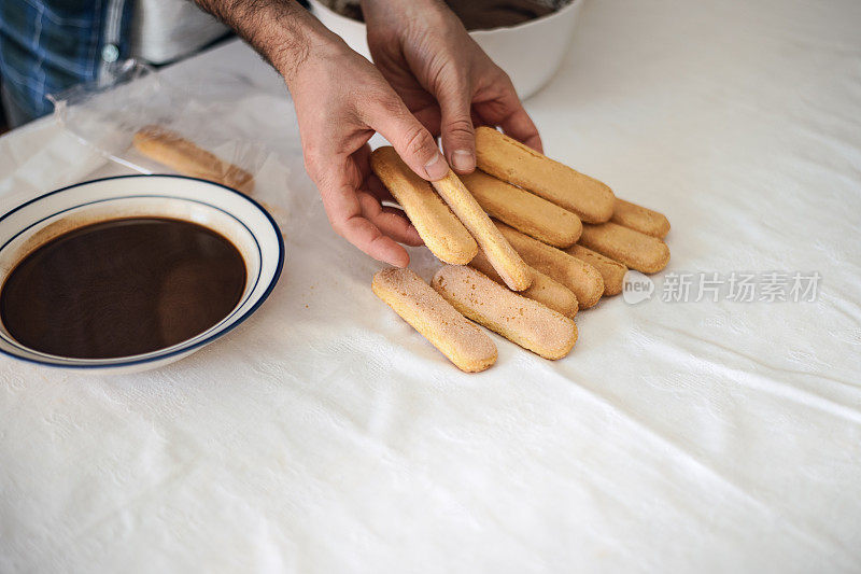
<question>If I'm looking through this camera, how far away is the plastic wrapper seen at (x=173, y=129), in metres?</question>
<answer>0.866 m</answer>
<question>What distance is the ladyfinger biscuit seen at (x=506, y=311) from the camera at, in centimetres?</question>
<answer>67.8 cm</answer>
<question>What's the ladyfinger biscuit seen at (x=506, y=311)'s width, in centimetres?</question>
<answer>2.9 cm</answer>
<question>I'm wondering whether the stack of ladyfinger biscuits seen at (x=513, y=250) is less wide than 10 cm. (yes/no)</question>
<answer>no</answer>
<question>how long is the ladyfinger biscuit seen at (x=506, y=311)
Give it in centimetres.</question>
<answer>10.3 cm</answer>
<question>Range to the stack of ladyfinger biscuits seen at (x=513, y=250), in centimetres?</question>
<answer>69.2 cm</answer>
